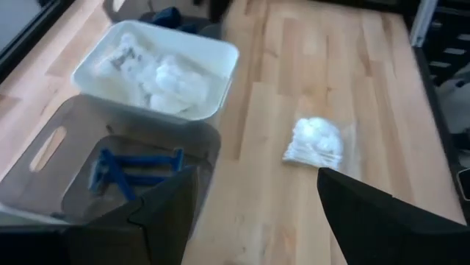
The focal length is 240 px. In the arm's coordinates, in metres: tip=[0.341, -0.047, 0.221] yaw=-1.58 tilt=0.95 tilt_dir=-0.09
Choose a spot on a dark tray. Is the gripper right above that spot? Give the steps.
Dark tray: pixel (44, 177)
Going straight down, the gripper lands at: (226, 249)
Error right in the image ≈ -0.215 m
Error up in the image ≈ 0.066 m
Image right, in the arm's axes = (cos(yaw), sin(yaw)) = (cos(-1.58), sin(-1.58)) = (-0.009, -1.000)
Image up, in the arm's axes = (-sin(yaw), cos(yaw)) = (1.000, -0.009)
Move = error right × image right + error up × image up = -0.215 × (-0.009, -1.000) + 0.066 × (1.000, -0.009) = (0.068, 0.214) m
Target = tip + move = (0.341, -0.047) + (0.068, 0.214) = (0.409, 0.167) m
Distance to move = √(0.068² + 0.214²) = 0.225 m
Lined up (within 0.02 m)? 0.225 ≥ 0.02, so no
